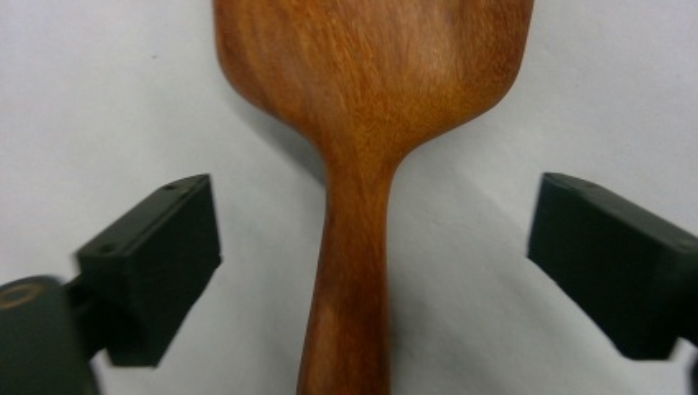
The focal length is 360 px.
1. I'm checking: the point at column 279, row 97 further than 200 mm from the camera? Yes or no?
no
2. Can you measure the point at column 37, row 242 to the point at column 61, row 264 (millimeters)? Number only.
12
3. How far back from the lens is the point at column 530, row 125 (millimeters)? Number only.
123
4. Range to the point at column 349, row 227 (millimeters)? Number only.
86
5. Quick one: depth of the point at column 37, row 242 (millimeters)? Number only.
129
6. What's the distance to the point at column 61, row 264 from the camera position (millimeters)? Number only.
129
7. Any idea how far the point at column 254, row 20 is from the point at column 341, row 33 (millimeters)? Number only.
20
8. Work out how far the point at column 254, row 20 is from the camera's viewpoint. (Unit: millimeters) Number only.
81
